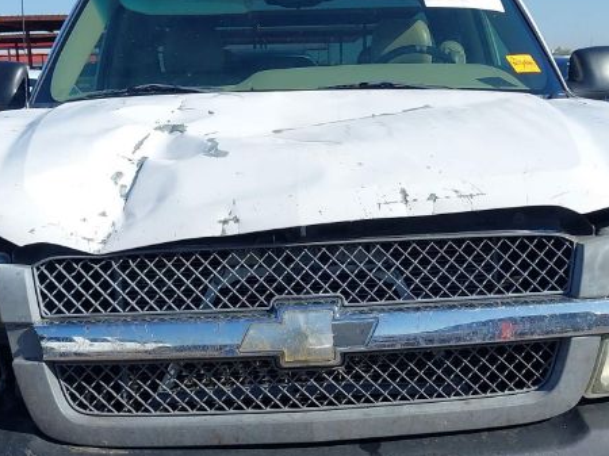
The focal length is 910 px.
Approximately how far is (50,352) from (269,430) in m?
0.49

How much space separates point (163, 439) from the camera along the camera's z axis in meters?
1.91

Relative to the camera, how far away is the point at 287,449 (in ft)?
6.24

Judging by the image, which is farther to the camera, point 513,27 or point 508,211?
point 513,27

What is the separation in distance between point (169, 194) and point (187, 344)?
0.34 metres

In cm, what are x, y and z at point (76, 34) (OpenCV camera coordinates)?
(-89, -75, 357)

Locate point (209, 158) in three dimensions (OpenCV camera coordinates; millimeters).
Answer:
(-222, -160, 2126)

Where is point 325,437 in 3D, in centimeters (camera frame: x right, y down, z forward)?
(4, 44, 190)

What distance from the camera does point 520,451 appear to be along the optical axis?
186 centimetres

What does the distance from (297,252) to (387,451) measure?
0.46m

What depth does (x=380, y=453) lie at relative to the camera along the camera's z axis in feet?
6.16

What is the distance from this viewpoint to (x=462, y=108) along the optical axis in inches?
102

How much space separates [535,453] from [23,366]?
1.09 meters

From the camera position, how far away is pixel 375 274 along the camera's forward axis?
197 centimetres

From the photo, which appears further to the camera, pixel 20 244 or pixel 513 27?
pixel 513 27

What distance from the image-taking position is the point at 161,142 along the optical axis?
90.2 inches

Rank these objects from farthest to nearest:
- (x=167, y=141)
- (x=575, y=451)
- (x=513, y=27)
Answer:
1. (x=513, y=27)
2. (x=167, y=141)
3. (x=575, y=451)

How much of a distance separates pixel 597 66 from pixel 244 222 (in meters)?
2.16

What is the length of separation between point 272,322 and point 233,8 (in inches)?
78.0

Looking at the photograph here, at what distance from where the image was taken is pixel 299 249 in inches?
76.4

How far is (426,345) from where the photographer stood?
75.2 inches

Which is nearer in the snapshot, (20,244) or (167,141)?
(20,244)

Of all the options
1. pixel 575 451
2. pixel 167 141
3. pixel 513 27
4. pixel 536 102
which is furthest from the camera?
pixel 513 27
